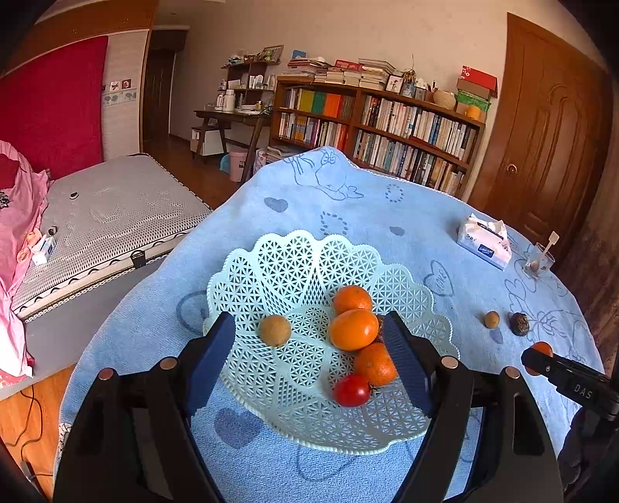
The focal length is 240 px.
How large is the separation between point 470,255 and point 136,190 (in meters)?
1.566

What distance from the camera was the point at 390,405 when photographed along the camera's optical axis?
0.154 meters

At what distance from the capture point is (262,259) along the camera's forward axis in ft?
0.736

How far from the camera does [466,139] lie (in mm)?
1009

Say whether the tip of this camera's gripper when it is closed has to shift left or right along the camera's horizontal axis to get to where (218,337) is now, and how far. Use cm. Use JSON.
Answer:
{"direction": "left", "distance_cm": 3.6}

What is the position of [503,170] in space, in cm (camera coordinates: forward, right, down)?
(103.1, 121.3, -51.5)

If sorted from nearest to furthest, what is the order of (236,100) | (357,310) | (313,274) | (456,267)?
(357,310) < (313,274) < (456,267) < (236,100)

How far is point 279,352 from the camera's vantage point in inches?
7.54

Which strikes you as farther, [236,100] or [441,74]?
[236,100]

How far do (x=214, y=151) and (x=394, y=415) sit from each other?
3.262 m

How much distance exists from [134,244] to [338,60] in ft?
5.449

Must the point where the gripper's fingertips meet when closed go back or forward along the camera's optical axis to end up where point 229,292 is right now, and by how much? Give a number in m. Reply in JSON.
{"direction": "forward", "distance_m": 0.053}

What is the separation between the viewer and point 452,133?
3.461 feet

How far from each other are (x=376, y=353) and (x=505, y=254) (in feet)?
1.310

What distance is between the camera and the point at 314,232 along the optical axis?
13.50 inches

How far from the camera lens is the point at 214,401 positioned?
0.468ft

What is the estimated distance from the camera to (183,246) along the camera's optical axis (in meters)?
0.229

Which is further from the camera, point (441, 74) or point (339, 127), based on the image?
point (339, 127)

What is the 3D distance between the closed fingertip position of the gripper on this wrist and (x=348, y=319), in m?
0.075

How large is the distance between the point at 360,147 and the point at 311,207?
1.361 m

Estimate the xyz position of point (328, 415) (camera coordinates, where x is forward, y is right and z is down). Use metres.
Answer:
(0.146, 0.016, 0.119)

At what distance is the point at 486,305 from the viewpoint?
291 mm

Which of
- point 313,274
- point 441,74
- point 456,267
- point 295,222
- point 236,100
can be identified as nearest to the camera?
point 313,274

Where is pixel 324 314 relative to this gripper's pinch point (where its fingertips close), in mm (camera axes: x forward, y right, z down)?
(108, 18, 28)

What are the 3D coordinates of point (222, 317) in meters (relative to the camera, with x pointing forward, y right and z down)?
(0.099, -0.038, 0.028)

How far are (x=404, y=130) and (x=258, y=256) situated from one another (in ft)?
4.723
